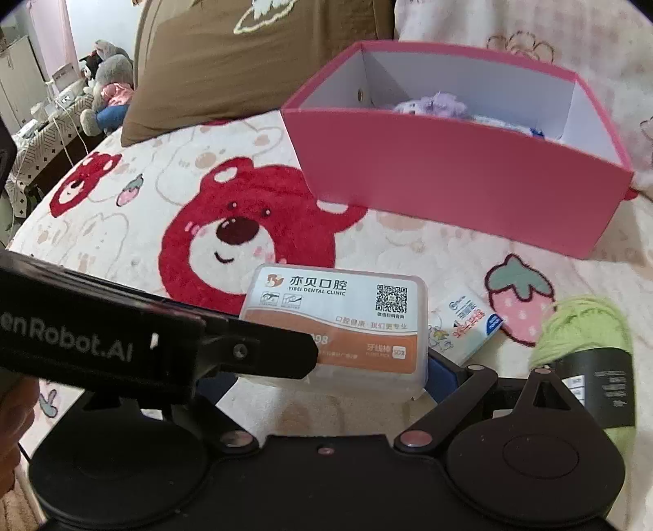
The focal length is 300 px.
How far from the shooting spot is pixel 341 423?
182mm

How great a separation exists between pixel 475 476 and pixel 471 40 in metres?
0.433

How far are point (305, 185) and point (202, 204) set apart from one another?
0.433ft

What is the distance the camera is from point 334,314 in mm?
120

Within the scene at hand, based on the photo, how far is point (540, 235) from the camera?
20.8 centimetres

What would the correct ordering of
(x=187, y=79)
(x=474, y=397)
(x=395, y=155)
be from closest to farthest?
1. (x=474, y=397)
2. (x=395, y=155)
3. (x=187, y=79)

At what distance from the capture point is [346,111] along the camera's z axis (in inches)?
7.69

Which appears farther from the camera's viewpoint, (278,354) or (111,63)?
(111,63)

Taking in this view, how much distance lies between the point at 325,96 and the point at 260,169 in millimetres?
127

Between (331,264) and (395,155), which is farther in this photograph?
(331,264)

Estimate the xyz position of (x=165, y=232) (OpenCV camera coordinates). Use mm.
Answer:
(-194, -61, 331)

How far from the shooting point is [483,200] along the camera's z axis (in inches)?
8.37

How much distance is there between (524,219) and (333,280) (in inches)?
7.15

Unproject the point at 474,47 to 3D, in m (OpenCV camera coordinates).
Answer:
(0.171, -0.269, 0.238)

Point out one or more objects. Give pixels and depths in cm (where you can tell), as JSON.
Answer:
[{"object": "small white sachet", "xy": [465, 323], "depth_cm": 18.5}, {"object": "pink box", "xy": [457, 180], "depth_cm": 20.7}, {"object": "green yarn ball", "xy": [587, 339]}]

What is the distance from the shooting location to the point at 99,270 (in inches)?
12.69

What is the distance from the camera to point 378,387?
0.105m

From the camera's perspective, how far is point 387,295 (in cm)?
12.2
